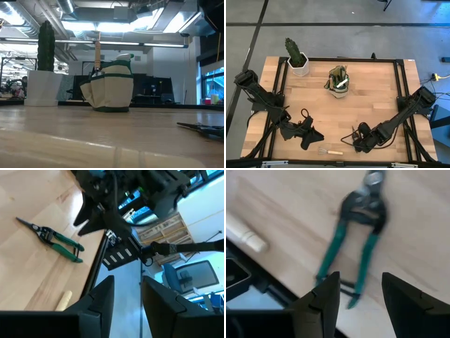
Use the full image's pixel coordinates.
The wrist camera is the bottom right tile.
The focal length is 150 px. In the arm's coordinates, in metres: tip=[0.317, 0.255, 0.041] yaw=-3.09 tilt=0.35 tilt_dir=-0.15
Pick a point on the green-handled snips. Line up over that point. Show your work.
Green-handled snips: at (368, 253)
Going straight down, the gripper lands at: (375, 258)
Gap right in the picture ≈ -0.005 m
Gap up in the picture ≈ 0.007 m
Picture right, in the arm's axes = (cos(yaw), sin(yaw)) = (cos(-3.09), sin(-3.09)) = (-0.999, -0.052)
Picture up, in the arm's axes = (-sin(yaw), cos(yaw)) = (0.052, -0.999)
Move = gap right × picture right + gap up × picture up = -0.005 × (-0.999, -0.052) + 0.007 × (0.052, -0.999) = (0.005, -0.007) m
Goal = tip + move = (0.317, 0.255) + (0.005, -0.007) = (0.322, 0.248) m
Distance to move = √(0.005² + (-0.007)²) = 0.009 m
Lined up to begin with (within 0.02 m)? 0.009 < 0.02, so yes
